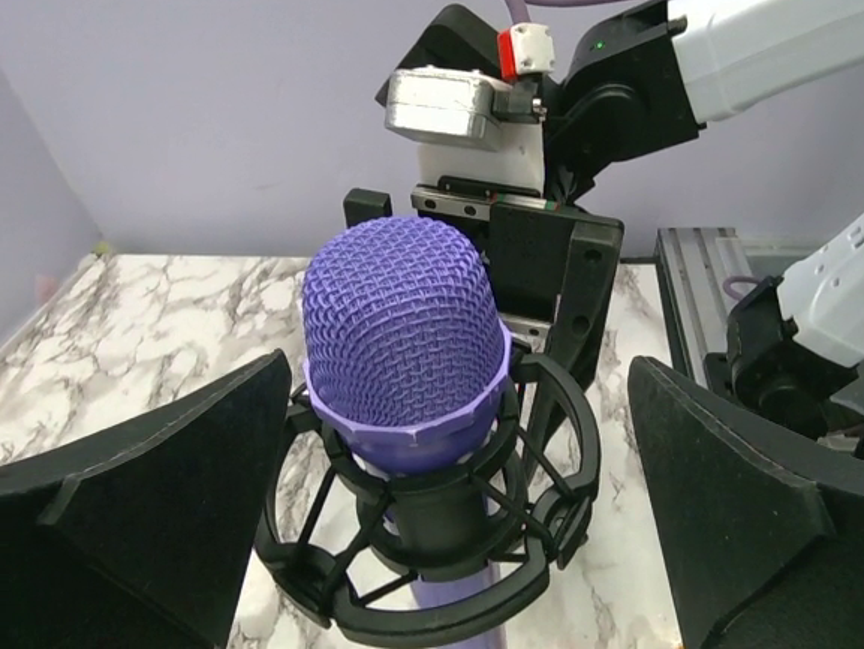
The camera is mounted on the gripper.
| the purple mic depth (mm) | 120 |
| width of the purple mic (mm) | 47 |
